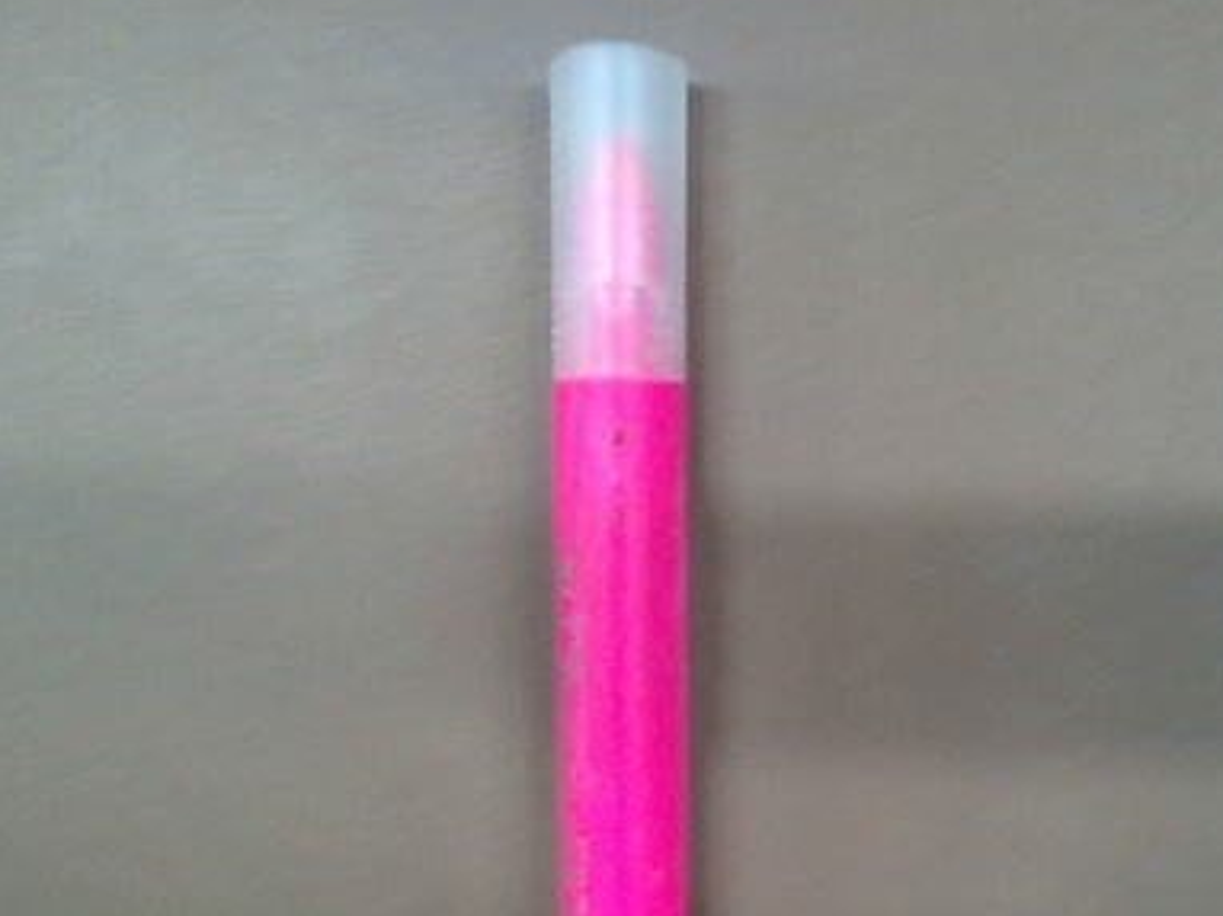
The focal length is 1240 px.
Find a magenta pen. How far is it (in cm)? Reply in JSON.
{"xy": [622, 648], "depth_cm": 13.8}
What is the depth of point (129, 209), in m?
0.150
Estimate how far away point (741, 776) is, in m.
0.157
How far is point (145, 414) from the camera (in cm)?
15.4
